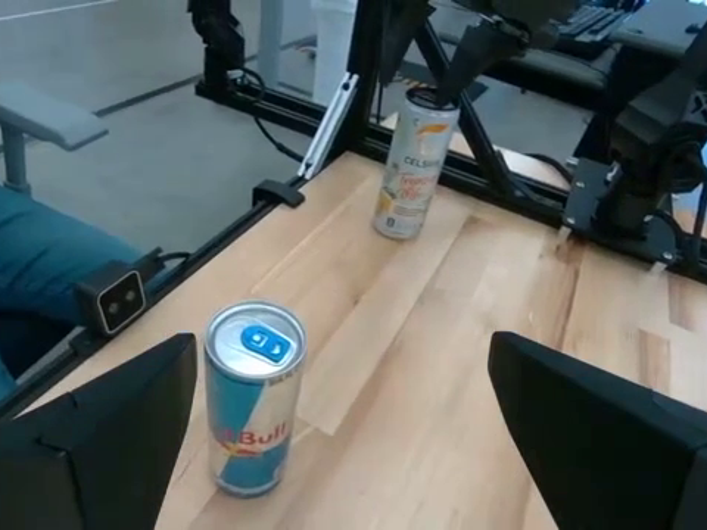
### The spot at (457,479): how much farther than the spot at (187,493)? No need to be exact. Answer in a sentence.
Taking the spot at (187,493) as the reference, the spot at (457,479) is farther away by 5 centimeters.

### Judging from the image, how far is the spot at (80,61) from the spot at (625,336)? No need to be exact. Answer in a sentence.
In the real scene, the spot at (80,61) and the spot at (625,336) are separated by 321 centimeters, point to point.

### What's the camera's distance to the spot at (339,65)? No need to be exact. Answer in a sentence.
The depth of the spot at (339,65) is 269 centimeters.

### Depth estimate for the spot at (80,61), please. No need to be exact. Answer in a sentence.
From the look of it, the spot at (80,61) is 271 centimeters from the camera.

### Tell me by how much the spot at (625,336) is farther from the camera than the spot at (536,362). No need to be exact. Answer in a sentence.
Along the depth axis, the spot at (625,336) lies beyond the spot at (536,362) by 40 centimeters.

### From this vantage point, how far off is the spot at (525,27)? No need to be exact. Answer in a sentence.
The spot at (525,27) appears at a camera distance of 41 centimeters.

